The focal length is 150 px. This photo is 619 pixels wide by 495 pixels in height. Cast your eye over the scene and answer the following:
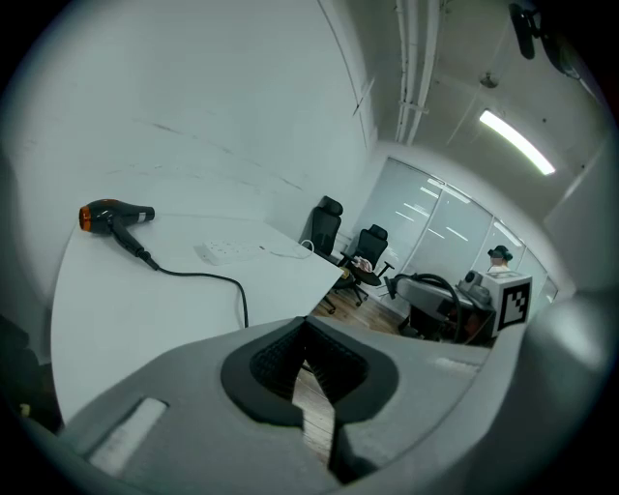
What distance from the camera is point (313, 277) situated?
1.750ft

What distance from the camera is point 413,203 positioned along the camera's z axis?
2.153 meters

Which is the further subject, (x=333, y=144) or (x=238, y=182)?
(x=333, y=144)

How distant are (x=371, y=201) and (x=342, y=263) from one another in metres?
1.376

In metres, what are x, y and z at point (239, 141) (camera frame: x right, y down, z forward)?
(-0.308, -0.467, 0.532)

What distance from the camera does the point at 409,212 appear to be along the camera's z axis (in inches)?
86.36

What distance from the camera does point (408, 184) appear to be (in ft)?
7.045

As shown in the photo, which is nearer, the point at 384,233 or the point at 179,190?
the point at 179,190

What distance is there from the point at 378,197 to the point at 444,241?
4.575 feet

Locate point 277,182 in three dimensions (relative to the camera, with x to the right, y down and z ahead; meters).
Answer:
(-0.200, -0.409, 0.875)

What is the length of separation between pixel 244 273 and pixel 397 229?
2607 mm

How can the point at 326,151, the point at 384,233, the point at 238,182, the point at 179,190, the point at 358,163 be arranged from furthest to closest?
the point at 384,233 > the point at 358,163 > the point at 326,151 > the point at 238,182 > the point at 179,190

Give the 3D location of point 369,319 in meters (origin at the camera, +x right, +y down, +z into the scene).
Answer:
(0.878, 1.054, 1.872)

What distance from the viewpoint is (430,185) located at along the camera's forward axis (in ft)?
6.509

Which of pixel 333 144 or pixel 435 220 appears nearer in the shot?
pixel 333 144

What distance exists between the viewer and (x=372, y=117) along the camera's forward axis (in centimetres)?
155.9

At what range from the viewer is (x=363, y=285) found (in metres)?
2.572

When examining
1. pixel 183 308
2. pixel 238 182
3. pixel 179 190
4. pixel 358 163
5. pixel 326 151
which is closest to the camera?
pixel 183 308

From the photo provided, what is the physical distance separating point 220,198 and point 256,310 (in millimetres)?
577

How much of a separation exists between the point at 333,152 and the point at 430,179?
2.050m

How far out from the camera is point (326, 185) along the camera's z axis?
1462 millimetres

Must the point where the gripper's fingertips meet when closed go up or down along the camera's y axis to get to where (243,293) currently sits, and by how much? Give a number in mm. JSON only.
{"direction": "down", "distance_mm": 52}

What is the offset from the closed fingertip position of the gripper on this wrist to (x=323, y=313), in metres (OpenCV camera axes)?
(0.163, 0.723, 1.469)

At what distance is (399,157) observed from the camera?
2.130 metres

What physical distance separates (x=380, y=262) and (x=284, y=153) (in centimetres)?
235.6

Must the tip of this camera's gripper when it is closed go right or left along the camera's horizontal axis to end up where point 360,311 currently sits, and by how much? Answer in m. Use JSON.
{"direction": "right", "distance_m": 0.744}

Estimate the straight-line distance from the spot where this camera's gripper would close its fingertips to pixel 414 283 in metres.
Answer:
0.126
